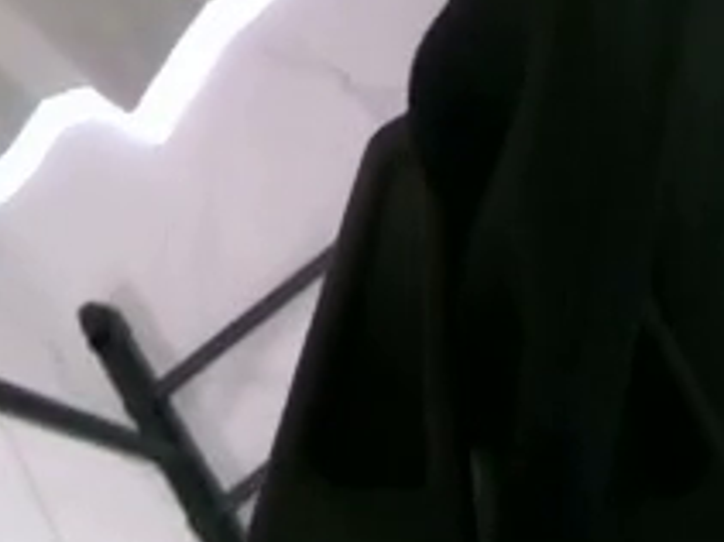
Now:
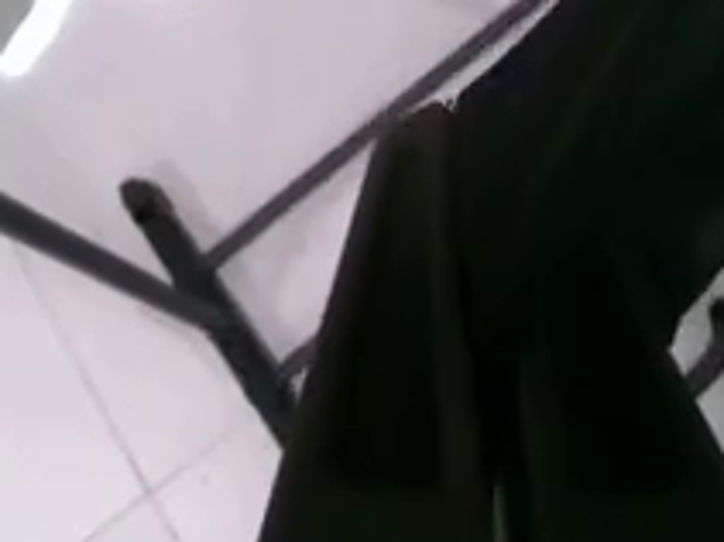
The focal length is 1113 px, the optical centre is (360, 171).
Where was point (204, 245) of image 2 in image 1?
[159, 371]
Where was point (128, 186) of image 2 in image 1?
[87, 311]
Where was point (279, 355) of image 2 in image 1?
[225, 484]
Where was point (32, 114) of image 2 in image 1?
[4, 240]
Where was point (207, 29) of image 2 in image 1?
[171, 160]
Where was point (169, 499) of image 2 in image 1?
out of view
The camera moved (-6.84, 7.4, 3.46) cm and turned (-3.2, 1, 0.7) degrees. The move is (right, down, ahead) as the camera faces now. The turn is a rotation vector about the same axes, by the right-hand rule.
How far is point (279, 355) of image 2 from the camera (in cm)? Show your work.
Same point in image 1: (225, 484)
Lens distortion: small
With the camera's turn undone = (225, 484) rotated by (3.2, -1, -0.7) degrees = (211, 420)
Disparity in x = 211 - 279 = -68 px
Pixels from centre = 211 - 360 = -149 px
Depth = (focal length × move right - pixels from centre × move ahead) / disparity = (1113 × (-6.84) - (-149) × 3.46) / (-68) = (-7612.92 - (-515.54)) / (-68) = -7097.38 / (-68) = 104.4 cm
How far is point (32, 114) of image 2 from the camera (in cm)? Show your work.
Same point in image 1: (4, 240)
Lens distortion: small
With the camera's turn undone = (4, 240) rotated by (3.2, -1, -0.7) degrees = (-16, 182)
Disparity in y = 182 - 114 = 68 px
Pixels from centre = 182 - 171 = 11 px
Depth = (focal length × move down - pixels from centre × move ahead) / disparity = (1113 × 7.4 - 11 × 3.46) / 68 = (8236.2 - 38.06) / 68 = 8198.14 / 68 = 120.6 cm
